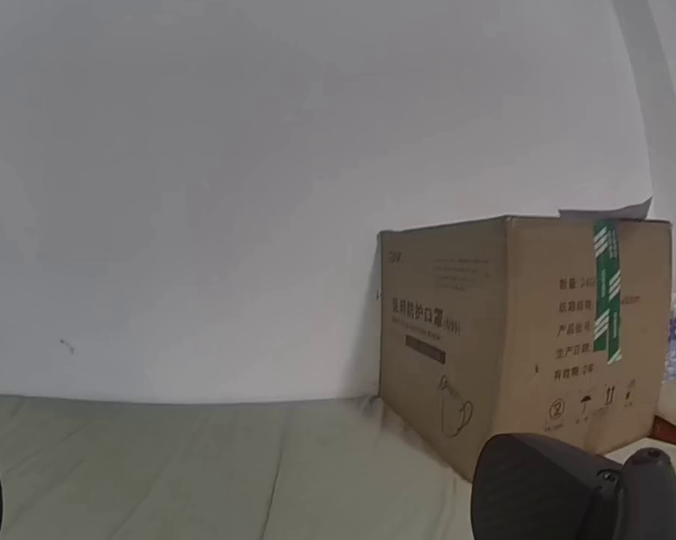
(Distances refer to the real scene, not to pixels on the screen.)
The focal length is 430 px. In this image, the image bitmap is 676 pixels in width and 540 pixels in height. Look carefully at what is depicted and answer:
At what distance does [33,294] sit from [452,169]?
53.57 inches

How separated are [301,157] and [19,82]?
93.6cm

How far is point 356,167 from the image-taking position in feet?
4.139

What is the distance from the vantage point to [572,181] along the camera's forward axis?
1.488 m

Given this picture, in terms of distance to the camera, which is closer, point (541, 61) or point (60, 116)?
point (60, 116)

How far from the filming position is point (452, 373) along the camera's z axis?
88.5 centimetres

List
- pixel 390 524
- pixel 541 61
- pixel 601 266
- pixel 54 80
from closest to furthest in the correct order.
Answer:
pixel 390 524
pixel 601 266
pixel 54 80
pixel 541 61

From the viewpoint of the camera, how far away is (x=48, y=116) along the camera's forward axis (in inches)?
39.39

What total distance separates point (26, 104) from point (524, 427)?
1534 millimetres

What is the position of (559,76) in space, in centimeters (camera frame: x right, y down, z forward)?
(93.0, -73.2, 147.4)

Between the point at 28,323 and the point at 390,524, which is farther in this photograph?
the point at 28,323

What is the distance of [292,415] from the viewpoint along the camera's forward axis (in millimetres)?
1105

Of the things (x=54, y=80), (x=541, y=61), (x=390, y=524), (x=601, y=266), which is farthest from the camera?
(x=541, y=61)

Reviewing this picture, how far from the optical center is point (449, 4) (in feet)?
4.396

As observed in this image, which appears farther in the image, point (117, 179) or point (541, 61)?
point (541, 61)

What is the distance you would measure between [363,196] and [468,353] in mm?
614

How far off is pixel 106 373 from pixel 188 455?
1.492ft

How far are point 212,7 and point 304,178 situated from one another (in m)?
0.628

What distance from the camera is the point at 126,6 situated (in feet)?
3.439

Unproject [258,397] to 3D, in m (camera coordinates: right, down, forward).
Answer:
(-0.223, 0.380, 1.207)

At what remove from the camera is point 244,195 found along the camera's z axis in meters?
1.176

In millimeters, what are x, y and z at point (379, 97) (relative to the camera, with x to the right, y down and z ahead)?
(148, -536, 1275)

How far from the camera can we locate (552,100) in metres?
1.460
